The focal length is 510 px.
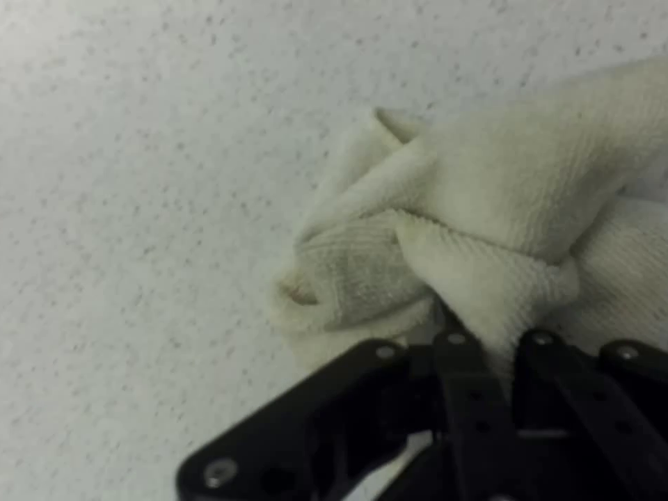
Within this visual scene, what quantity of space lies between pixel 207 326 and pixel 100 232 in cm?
5.3

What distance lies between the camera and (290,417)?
9.8cm

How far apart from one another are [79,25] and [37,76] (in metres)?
0.024

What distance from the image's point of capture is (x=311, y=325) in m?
0.164

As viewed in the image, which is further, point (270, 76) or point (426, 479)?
point (270, 76)

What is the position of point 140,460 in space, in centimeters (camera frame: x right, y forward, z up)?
(-7.9, 21.6, -8.7)

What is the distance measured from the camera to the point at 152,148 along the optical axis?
0.616 feet

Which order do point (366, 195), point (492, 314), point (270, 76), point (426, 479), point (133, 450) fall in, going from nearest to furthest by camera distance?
point (426, 479), point (492, 314), point (366, 195), point (270, 76), point (133, 450)

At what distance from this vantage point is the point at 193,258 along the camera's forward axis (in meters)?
0.194

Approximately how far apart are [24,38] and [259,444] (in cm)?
17.1

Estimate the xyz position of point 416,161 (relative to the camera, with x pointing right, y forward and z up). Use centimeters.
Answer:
(2.4, 14.7, 2.6)

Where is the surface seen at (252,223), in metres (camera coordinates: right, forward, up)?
(-0.029, 0.189, 0.010)

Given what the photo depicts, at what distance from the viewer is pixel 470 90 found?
0.561ft

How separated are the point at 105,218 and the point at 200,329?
5.4 cm

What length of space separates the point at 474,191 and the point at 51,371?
179mm

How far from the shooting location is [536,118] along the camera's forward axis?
137 millimetres

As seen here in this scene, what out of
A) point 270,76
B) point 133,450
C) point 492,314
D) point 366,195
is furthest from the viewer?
point 133,450

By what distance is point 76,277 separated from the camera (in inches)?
7.94

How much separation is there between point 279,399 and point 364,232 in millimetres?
64

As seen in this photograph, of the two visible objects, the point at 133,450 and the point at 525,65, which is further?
the point at 133,450

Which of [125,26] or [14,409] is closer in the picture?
[125,26]

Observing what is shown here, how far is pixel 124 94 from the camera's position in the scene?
18.5 cm

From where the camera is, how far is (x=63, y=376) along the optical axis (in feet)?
0.693
